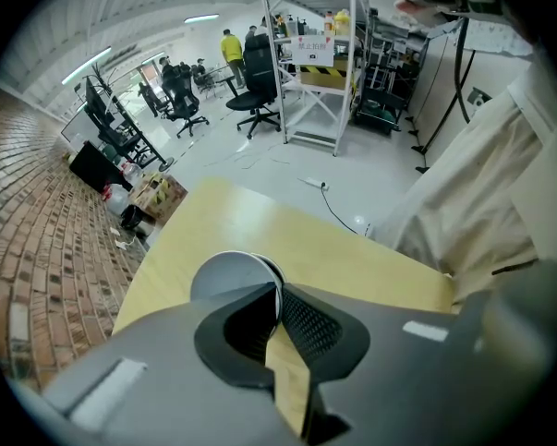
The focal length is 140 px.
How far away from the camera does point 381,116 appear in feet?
4.172

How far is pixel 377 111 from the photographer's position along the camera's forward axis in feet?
4.206

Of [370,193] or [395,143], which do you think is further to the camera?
[395,143]

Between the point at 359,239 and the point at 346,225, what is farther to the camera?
the point at 346,225

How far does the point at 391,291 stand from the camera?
0.169 meters

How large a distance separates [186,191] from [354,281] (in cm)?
159.1

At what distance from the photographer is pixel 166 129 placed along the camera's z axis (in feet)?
7.302

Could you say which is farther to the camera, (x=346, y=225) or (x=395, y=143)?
(x=395, y=143)

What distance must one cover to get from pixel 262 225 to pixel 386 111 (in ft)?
7.690

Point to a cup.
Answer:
(225, 275)

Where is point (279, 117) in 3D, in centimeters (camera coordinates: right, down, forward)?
(1.7, -147.9, 166.3)

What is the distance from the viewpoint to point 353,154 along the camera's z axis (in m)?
1.279

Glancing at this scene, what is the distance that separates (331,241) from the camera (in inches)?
8.45

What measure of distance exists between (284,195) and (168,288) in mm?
1056

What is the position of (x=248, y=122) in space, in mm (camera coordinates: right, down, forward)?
(-417, -1383, 1625)

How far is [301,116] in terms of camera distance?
1.388 m

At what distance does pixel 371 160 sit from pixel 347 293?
156.7 cm

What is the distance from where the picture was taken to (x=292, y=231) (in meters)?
0.229
